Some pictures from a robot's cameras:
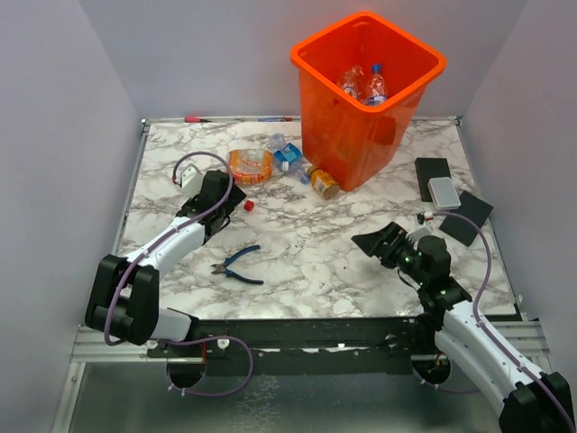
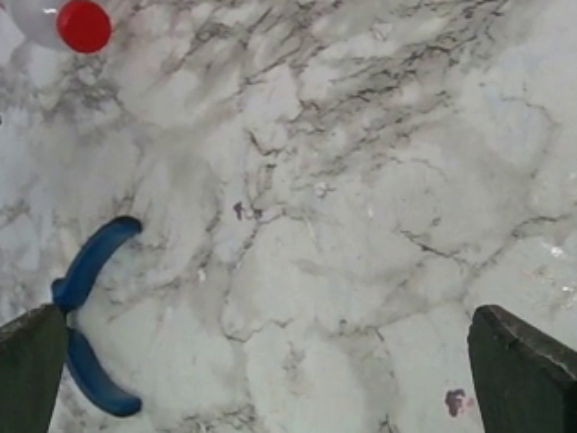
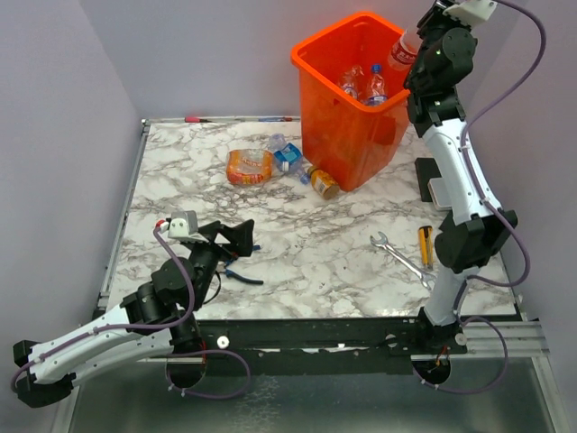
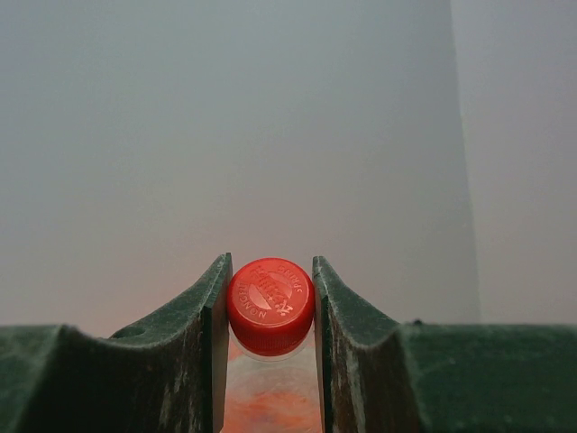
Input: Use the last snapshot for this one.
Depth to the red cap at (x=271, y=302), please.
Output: 4.5 inches
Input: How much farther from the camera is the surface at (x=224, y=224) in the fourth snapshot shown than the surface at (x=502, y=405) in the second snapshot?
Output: 11.4 inches
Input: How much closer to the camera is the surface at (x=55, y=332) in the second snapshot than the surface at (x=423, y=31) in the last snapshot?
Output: 10.6 inches
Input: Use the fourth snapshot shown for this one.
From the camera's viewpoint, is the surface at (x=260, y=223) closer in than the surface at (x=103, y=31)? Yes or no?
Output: No
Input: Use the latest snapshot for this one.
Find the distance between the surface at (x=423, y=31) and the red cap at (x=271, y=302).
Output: 16.7 inches
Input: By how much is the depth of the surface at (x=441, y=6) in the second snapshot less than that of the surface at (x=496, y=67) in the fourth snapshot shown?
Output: 5.1 inches
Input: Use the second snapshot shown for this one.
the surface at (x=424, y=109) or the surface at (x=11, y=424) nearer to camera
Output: The surface at (x=11, y=424)
